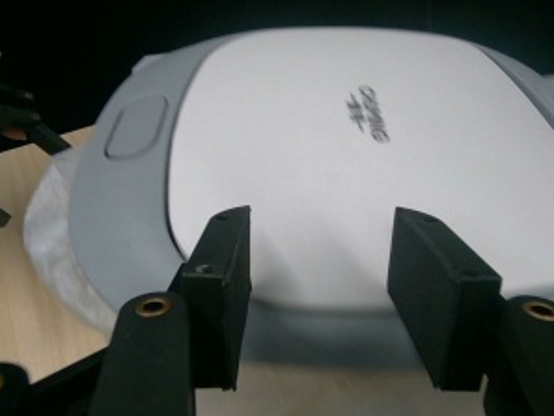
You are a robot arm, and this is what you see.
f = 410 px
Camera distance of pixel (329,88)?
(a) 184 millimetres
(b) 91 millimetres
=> a
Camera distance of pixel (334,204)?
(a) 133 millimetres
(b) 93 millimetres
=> a
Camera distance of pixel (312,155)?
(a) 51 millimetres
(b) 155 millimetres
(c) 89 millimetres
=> b
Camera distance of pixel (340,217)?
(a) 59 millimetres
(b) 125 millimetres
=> b
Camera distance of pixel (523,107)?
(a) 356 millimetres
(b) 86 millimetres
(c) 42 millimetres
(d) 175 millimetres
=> d
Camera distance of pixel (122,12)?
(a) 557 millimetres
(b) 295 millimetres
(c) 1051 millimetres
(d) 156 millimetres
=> c
